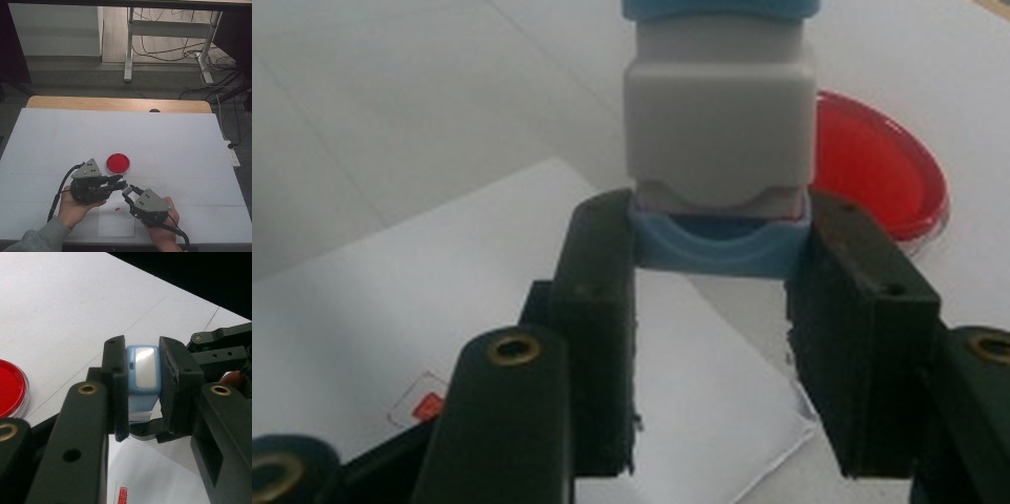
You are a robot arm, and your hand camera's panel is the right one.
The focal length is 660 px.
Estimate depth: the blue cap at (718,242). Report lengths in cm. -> 8.8 cm.
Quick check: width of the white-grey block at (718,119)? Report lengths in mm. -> 23 mm.
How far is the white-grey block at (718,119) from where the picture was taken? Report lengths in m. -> 0.080 m.
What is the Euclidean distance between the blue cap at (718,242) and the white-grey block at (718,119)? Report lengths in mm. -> 18 mm.
